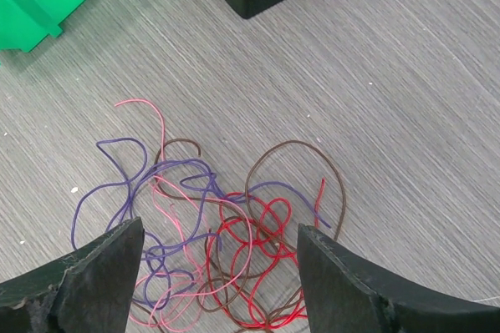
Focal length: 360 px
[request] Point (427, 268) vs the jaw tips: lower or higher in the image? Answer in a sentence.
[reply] In the image, point (427, 268) appears lower than the jaw tips.
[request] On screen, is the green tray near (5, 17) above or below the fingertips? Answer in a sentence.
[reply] In the image, the green tray near (5, 17) is above the fingertips.
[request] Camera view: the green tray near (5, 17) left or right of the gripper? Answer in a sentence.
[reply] From the hand's current position, the green tray near (5, 17) is to the left.
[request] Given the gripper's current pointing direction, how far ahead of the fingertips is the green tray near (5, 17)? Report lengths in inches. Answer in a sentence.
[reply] In the gripper's forward direction, the gap from the tips to the green tray near (5, 17) measures 7 in.
